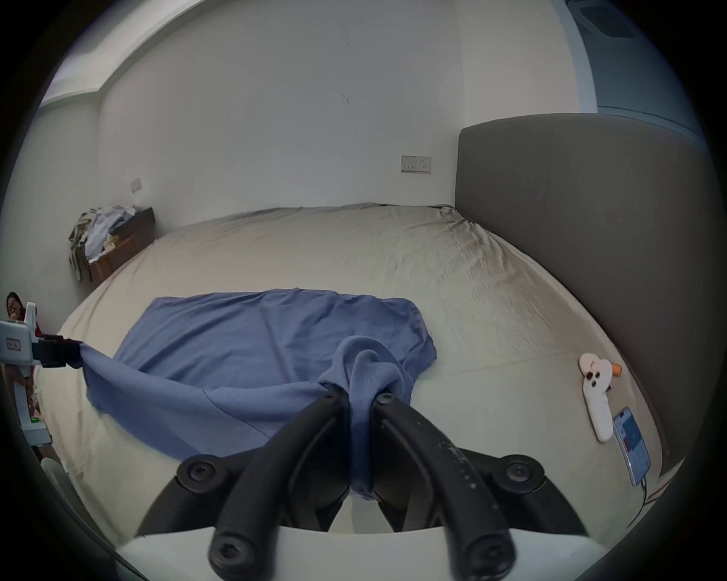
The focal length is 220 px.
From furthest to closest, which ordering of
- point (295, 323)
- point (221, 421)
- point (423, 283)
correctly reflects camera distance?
point (423, 283) > point (295, 323) > point (221, 421)

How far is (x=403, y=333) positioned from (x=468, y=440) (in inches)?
7.45

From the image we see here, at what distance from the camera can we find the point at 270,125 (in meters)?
0.907

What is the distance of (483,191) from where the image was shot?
79.9 cm

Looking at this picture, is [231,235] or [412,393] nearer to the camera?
[412,393]

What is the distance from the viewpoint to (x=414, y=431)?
6.5cm

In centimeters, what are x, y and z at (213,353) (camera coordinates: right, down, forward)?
(-25.5, 10.5, 29.8)

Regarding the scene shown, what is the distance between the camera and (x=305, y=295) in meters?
0.411

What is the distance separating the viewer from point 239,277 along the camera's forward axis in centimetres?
52.0

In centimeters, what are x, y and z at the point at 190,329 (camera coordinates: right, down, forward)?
(-34.1, 7.5, 32.9)

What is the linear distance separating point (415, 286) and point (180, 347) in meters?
0.507

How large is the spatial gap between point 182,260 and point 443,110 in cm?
148.2

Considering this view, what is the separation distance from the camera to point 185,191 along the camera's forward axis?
41.53 inches

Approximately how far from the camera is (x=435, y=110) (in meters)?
0.871

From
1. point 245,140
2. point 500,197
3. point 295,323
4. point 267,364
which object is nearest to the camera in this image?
point 267,364

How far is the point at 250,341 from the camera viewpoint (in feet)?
1.070

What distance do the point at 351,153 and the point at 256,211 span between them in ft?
2.174

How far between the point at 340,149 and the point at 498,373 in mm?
1224

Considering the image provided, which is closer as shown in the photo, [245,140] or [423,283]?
[423,283]

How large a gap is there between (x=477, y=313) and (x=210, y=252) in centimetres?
89.2

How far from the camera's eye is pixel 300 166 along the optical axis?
3.483 ft

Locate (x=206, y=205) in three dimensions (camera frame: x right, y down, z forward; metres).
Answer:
(-1.064, -0.583, 1.132)

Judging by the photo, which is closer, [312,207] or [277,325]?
[277,325]
